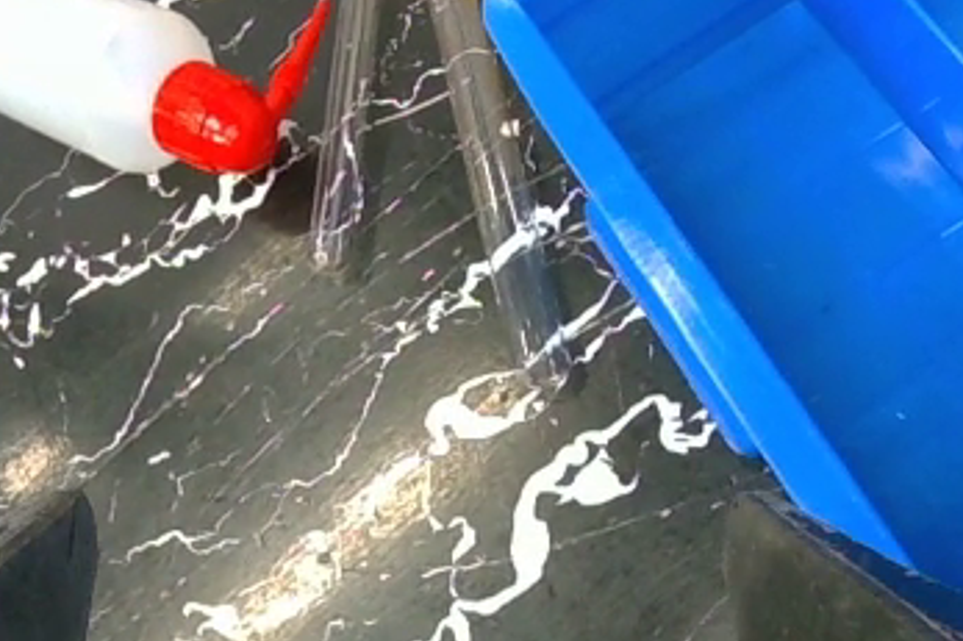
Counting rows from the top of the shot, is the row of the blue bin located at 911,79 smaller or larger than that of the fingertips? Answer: smaller
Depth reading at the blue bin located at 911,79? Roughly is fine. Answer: 29 centimetres
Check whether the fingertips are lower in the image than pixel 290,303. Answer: yes
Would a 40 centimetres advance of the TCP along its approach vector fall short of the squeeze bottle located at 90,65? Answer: no
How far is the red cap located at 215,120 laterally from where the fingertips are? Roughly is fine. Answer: 6 centimetres to the left
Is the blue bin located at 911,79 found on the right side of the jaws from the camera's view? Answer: yes
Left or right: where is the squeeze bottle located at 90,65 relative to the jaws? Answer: left
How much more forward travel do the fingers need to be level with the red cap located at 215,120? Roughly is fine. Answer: 22 centimetres
